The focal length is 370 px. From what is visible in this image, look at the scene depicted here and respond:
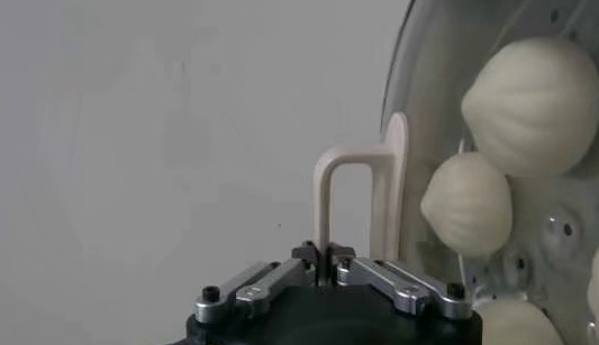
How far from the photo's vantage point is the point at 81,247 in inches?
22.10

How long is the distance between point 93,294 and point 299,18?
0.52 meters

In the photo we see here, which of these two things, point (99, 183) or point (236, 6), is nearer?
point (236, 6)

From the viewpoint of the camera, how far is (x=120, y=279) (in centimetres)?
56.7

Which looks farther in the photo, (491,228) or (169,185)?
(169,185)

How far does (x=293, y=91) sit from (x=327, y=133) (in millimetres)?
76

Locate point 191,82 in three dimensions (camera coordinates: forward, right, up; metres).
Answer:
(0.518, -0.152, 0.127)

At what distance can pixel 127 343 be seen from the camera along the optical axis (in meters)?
0.58

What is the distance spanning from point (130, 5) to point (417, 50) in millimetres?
424

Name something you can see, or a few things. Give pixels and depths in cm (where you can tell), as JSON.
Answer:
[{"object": "cover", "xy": [402, 89], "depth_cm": 29.6}, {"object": "handle", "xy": [323, 196]}]

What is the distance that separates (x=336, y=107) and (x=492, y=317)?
1.166 feet

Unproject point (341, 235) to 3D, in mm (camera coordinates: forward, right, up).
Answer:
(549, 62, -93)

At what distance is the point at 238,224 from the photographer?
1.797 feet

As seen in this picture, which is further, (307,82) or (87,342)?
(87,342)

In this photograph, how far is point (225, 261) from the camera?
0.56m

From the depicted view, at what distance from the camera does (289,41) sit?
510mm

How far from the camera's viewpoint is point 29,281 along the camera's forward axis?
1.875ft

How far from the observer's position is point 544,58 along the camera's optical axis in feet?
0.59
